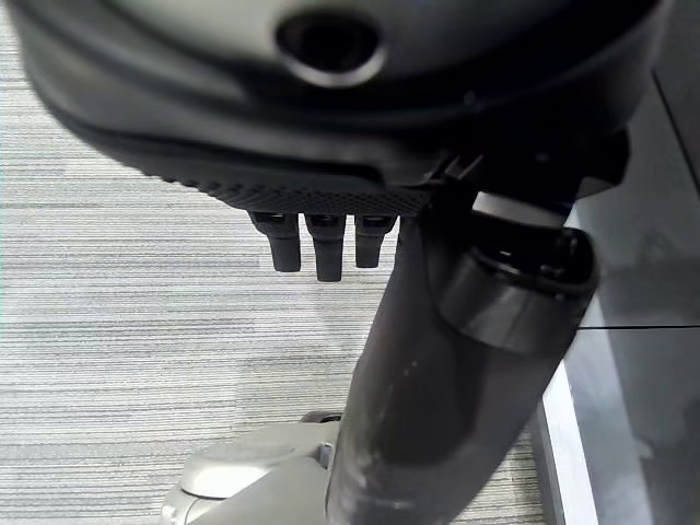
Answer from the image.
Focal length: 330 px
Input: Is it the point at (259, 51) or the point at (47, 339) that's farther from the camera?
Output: The point at (47, 339).
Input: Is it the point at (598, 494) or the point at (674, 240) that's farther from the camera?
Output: The point at (674, 240).
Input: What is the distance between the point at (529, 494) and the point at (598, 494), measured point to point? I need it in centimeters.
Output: Roughly 16.5 cm.
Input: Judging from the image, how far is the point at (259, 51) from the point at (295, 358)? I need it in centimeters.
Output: Roughly 54.0 cm.
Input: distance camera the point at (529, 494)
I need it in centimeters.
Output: Roughly 51.6 cm.
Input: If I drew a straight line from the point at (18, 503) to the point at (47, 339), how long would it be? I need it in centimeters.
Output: Roughly 23.6 cm.
